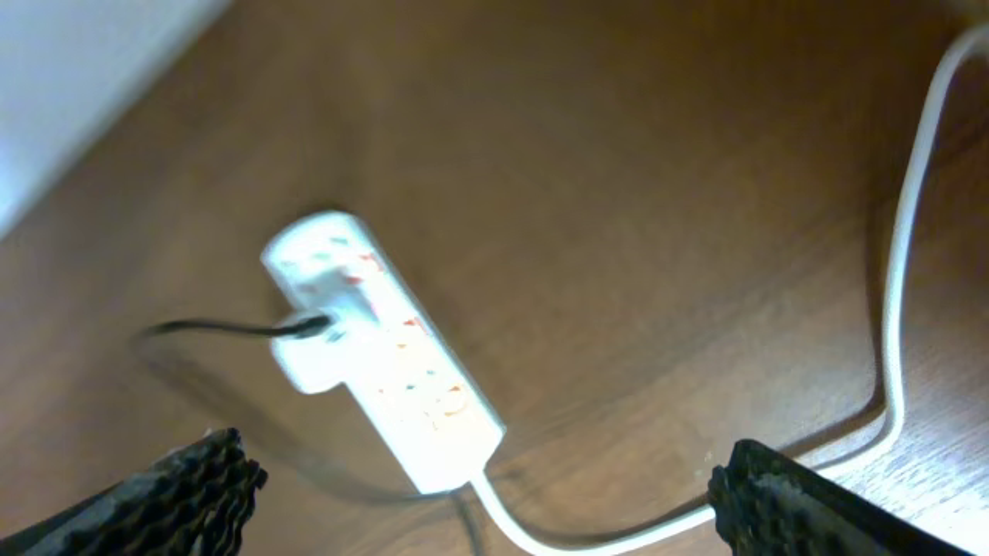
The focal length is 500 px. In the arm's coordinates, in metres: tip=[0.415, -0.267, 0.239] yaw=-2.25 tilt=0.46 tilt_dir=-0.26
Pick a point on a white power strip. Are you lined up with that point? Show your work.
White power strip: pixel (387, 371)
Going straight down, the gripper lands at: (563, 326)
Gap right in the image ≈ -0.116 m
Gap up in the image ≈ -0.032 m
Image right, in the arm's axes = (cos(yaw), sin(yaw)) = (cos(-2.25), sin(-2.25)) = (-0.628, -0.778)
Image up, in the arm's axes = (-sin(yaw), cos(yaw)) = (0.778, -0.628)
Move = gap right · image right + gap up · image up = -0.116 · (-0.628, -0.778) + (-0.032) · (0.778, -0.628) = (0.048, 0.110) m
Target = tip + move = (0.415, -0.267) + (0.048, 0.110) = (0.463, -0.157) m
Distance to move = √(0.048² + 0.110²) = 0.120 m
Lined up (within 0.02 m)? 0.120 ≥ 0.02, so no
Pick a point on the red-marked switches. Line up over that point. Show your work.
Red-marked switches: pixel (441, 397)
Going straight down, the gripper lands at: (563, 326)
Gap right in the image ≈ -0.079 m
Gap up in the image ≈ -0.047 m
Image right, in the arm's axes = (cos(yaw), sin(yaw)) = (cos(-2.25), sin(-2.25)) = (-0.628, -0.778)
Image up, in the arm's axes = (-sin(yaw), cos(yaw)) = (0.778, -0.628)
Move = gap right · image right + gap up · image up = -0.079 · (-0.628, -0.778) + (-0.047) · (0.778, -0.628) = (0.013, 0.091) m
Target = tip + move = (0.415, -0.267) + (0.013, 0.091) = (0.428, -0.176) m
Distance to move = √(0.013² + 0.091²) = 0.092 m
Lined up before the move (within 0.02 m)? 0.092 ≥ 0.02, so no
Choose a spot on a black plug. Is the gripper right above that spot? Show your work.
Black plug: pixel (317, 323)
Going straight down, the gripper lands at: (563, 326)
Gap right in the image ≈ -0.149 m
Gap up in the image ≈ 0.003 m
Image right, in the arm's axes = (cos(yaw), sin(yaw)) = (cos(-2.25), sin(-2.25)) = (-0.628, -0.778)
Image up, in the arm's axes = (-sin(yaw), cos(yaw)) = (0.778, -0.628)
Move = gap right · image right + gap up · image up = -0.149 · (-0.628, -0.778) + 0.003 · (0.778, -0.628) = (0.096, 0.114) m
Target = tip + move = (0.415, -0.267) + (0.096, 0.114) = (0.511, -0.153) m
Distance to move = √(0.096² + 0.114²) = 0.149 m
Lined up (within 0.02 m)? 0.149 ≥ 0.02, so no
